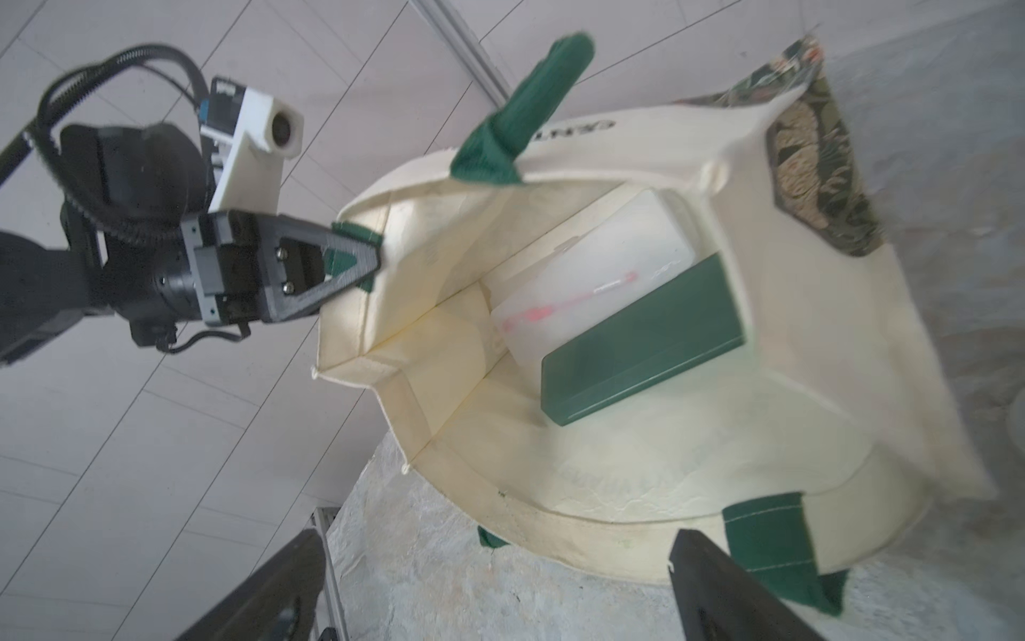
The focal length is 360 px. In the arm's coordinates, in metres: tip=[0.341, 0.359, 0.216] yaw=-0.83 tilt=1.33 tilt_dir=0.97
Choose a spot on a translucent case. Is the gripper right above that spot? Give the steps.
Translucent case: at (588, 266)
Going straight down, the gripper lands at: (740, 634)
Gap right in the picture ≈ 0.002 m
Gap up in the picture ≈ 0.227 m
Picture right, in the arm's axes = (cos(yaw), sin(yaw)) = (cos(-0.83), sin(-0.83)) = (0.675, -0.738)
Picture up, in the arm's axes = (-sin(yaw), cos(yaw)) = (0.738, 0.675)
Move = gap right · picture right + gap up · picture up = 0.002 · (0.675, -0.738) + 0.227 · (0.738, 0.675) = (0.169, 0.152) m
Target = tip + move = (0.341, 0.359) + (0.169, 0.152) = (0.510, 0.511) m
Length of the move = √(0.169² + 0.152²) = 0.227 m
Lined up (within 0.02 m)? 0.227 ≥ 0.02, so no
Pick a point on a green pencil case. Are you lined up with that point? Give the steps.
Green pencil case: at (644, 343)
Going straight down, the gripper lands at: (740, 634)
Gap right in the picture ≈ 0.016 m (measured parallel to the ground, though from here the point appears left of the landing spot)
Gap up in the picture ≈ 0.157 m
Picture right, in the arm's axes = (cos(yaw), sin(yaw)) = (cos(-0.83), sin(-0.83)) = (0.675, -0.738)
Picture up, in the arm's axes = (-sin(yaw), cos(yaw)) = (0.738, 0.675)
Move = gap right · picture right + gap up · picture up = 0.016 · (0.675, -0.738) + 0.157 · (0.738, 0.675) = (0.127, 0.094) m
Target = tip + move = (0.341, 0.359) + (0.127, 0.094) = (0.468, 0.453) m
Length of the move = √(0.127² + 0.094²) = 0.158 m
Lined up (within 0.02 m)? 0.158 ≥ 0.02, so no
